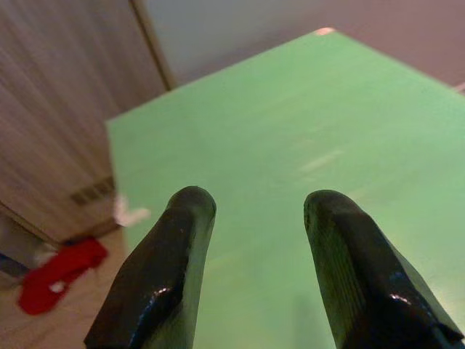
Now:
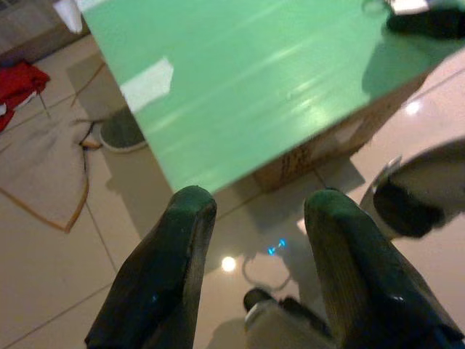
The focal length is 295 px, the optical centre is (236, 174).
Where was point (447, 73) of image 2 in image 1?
out of view
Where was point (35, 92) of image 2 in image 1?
[92, 270]
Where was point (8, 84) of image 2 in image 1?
[70, 262]
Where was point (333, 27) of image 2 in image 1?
out of view
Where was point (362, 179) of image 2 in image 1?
out of view
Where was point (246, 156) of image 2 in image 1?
out of view
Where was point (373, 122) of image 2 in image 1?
out of view
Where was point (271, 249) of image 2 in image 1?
out of view
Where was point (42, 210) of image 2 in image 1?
out of view
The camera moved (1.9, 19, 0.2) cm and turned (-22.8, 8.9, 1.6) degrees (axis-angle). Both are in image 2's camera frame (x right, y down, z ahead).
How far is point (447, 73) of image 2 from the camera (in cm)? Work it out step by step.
Match in image 1: out of view, so can't triangulate
Depth by eye ~ 77.6 cm
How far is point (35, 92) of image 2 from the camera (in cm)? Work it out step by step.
Match in image 1: (92, 270)
Lens distortion: small
With the camera's turn undone = (92, 270) rotated by (22.8, -8.9, -1.6) degrees = (41, 157)
Shift in y = 157 - 92 = 65 px
Pixels from centre = 157 - 174 = -17 px
Depth = (focal length * move down - pixels from centre * move ahead) / shift = (295 * 19 - (-17) * 0.2) / 65 = (5605 - (-3.4)) / 65 = 5608.4 / 65 = 86.3 cm
